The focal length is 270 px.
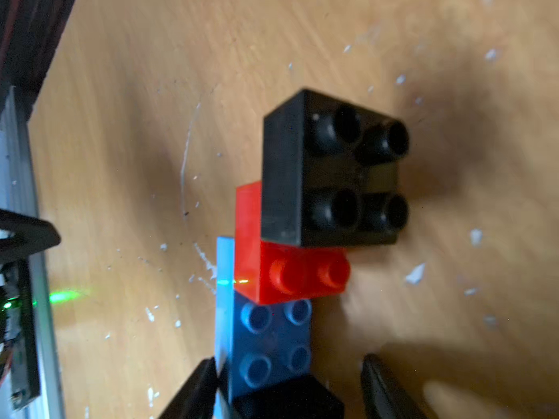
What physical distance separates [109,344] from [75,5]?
30.5 centimetres

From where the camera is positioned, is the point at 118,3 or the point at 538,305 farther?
the point at 118,3

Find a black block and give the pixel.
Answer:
[289,416]

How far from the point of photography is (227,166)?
0.14 meters

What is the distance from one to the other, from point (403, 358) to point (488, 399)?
2.3cm

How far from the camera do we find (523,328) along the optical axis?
7.1cm

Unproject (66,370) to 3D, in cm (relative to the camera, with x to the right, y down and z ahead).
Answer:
(-20.0, 14.1, 24.9)

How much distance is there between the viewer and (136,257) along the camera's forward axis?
0.18 metres

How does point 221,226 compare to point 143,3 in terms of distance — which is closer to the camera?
point 221,226

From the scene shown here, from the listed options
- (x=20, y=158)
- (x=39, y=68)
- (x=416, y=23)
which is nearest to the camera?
(x=416, y=23)

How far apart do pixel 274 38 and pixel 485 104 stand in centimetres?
8.9

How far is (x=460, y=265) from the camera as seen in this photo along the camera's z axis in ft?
0.26

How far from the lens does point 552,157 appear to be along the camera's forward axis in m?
0.07

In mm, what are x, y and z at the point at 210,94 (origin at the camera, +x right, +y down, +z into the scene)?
(-37, -58, 148)

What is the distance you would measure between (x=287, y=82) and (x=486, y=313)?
0.11 metres

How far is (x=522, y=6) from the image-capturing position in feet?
0.25

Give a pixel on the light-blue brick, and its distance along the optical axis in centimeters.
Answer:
(268, 337), 8.6 centimeters

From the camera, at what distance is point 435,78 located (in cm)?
8.7

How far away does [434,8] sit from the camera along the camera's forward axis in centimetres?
8.8
